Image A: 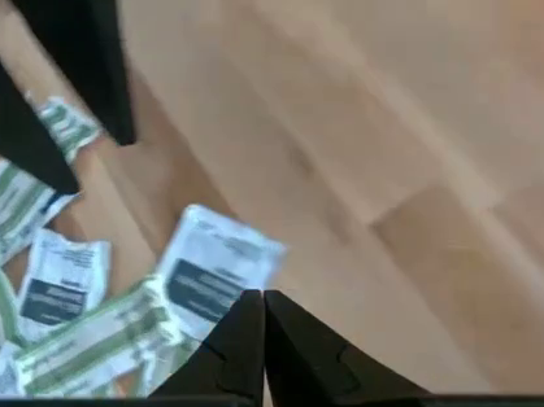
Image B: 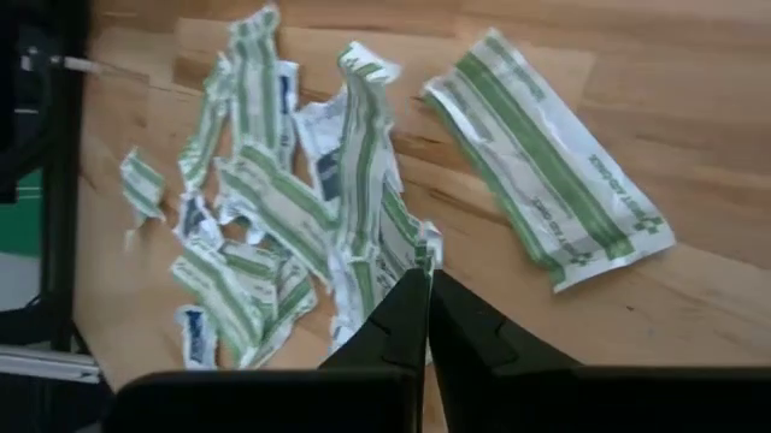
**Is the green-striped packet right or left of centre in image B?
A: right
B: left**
A

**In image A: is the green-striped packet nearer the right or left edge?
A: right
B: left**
B

